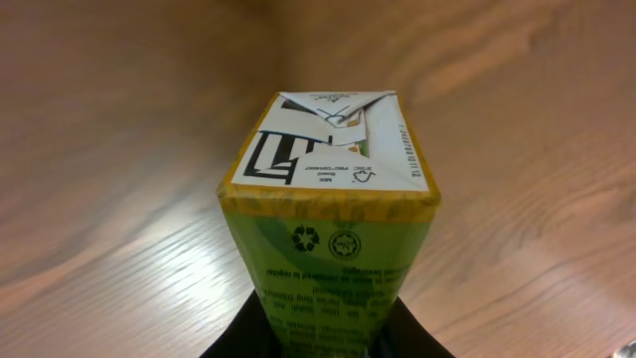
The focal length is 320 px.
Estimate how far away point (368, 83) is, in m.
0.210
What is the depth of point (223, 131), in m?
0.195
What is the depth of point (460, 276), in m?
0.295
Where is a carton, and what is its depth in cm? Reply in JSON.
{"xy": [328, 192], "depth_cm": 5.2}
